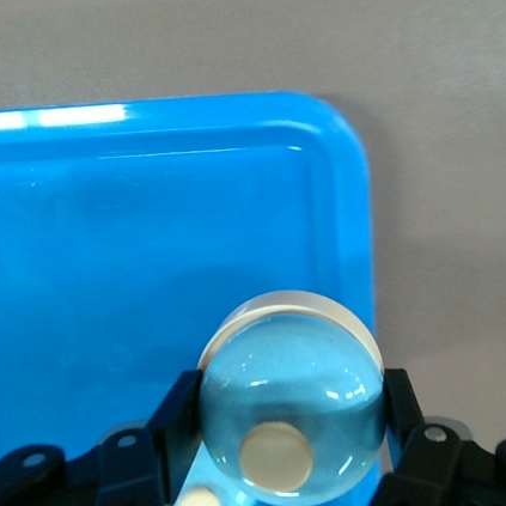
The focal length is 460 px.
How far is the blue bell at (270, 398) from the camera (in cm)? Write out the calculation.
Physical size ≈ 5.5 cm
Opposite edges: (199, 398), (384, 398)
Size in pixels = 384 − 199 = 185 px
Distance = focal length × physical size ÷ size in pixels = 460 × 5.5 ÷ 185 = 13.7 cm
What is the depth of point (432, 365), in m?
0.253
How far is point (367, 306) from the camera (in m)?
0.212
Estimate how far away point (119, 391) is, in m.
0.256
